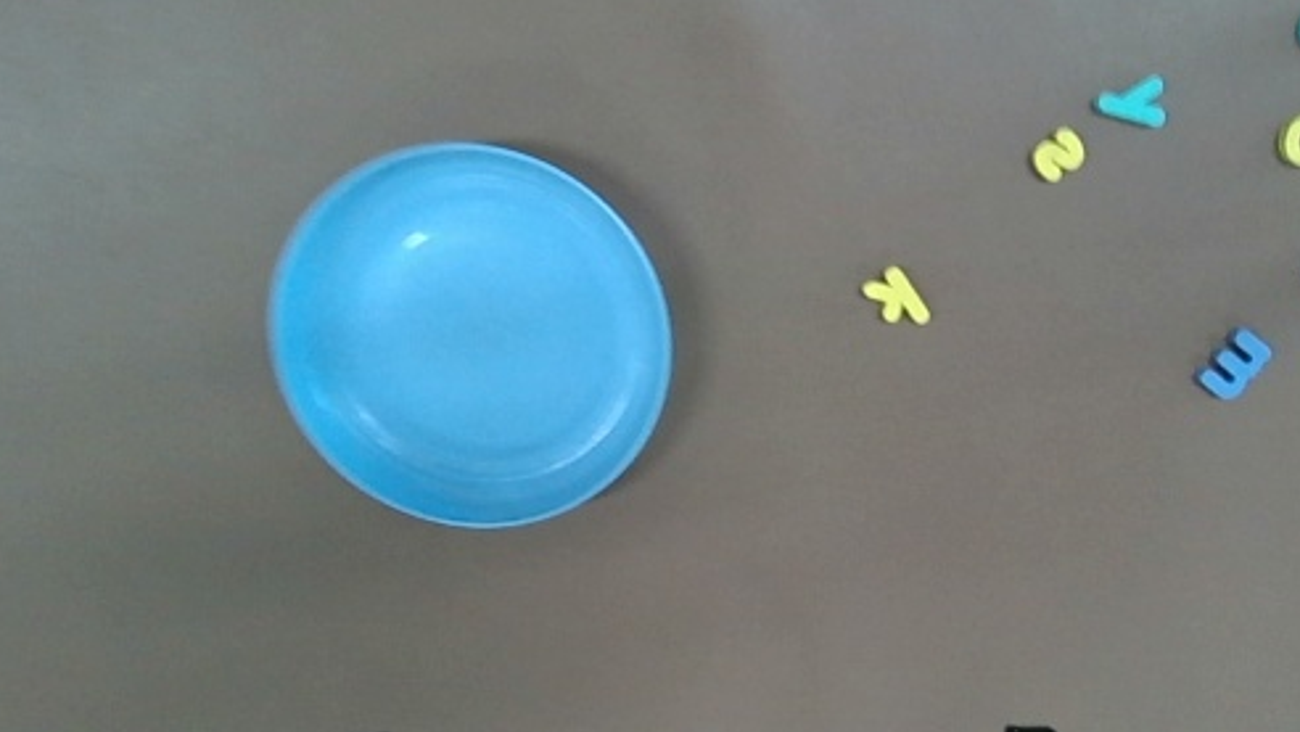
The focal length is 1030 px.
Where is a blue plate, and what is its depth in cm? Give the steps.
Position in the image: (471, 336)
Opposite edges: (326, 191), (614, 479)
Apparent span = √((614 − 326)² + (479 − 191)²) = 407 px
Real span ≈ 20.0 cm
Distance from the camera = focal length × real span / apparent span = 1030 × 20.0 / 407 = 50.6 cm
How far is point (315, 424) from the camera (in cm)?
52.3
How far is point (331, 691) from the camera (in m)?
0.588
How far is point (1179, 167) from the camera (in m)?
0.525
